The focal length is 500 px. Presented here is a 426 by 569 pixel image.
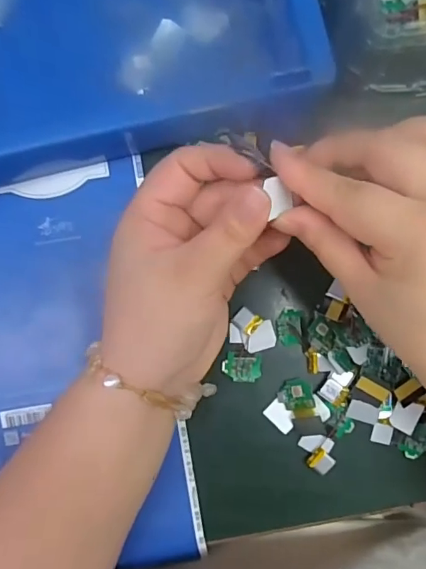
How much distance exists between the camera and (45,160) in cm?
33.9

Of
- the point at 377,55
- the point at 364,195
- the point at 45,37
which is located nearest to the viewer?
the point at 364,195

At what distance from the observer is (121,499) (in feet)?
0.852

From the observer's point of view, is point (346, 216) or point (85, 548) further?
point (85, 548)

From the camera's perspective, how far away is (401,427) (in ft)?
1.026

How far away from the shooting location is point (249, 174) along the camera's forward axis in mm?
238

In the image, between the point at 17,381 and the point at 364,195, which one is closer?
the point at 364,195

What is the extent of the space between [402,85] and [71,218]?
0.739 feet

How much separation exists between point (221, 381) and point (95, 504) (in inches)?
4.36

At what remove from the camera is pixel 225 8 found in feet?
1.091

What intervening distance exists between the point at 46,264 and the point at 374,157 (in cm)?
22.1

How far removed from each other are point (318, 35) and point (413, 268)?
0.489 ft

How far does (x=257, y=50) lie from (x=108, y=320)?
0.199 meters

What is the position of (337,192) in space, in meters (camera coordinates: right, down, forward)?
(0.055, -0.039, 0.217)

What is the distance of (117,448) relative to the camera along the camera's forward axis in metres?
0.248

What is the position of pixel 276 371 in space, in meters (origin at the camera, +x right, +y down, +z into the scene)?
(0.043, 0.059, 0.324)

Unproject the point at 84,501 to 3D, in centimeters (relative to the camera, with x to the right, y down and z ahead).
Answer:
(-6.3, 10.8, 24.3)

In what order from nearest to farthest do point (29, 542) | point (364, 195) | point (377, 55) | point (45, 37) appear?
1. point (364, 195)
2. point (29, 542)
3. point (377, 55)
4. point (45, 37)

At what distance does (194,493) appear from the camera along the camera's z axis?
32.1 cm

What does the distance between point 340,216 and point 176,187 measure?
82mm

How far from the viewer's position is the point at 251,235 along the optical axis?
229 millimetres

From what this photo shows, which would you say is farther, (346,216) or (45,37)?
(45,37)

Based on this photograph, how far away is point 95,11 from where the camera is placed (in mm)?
335
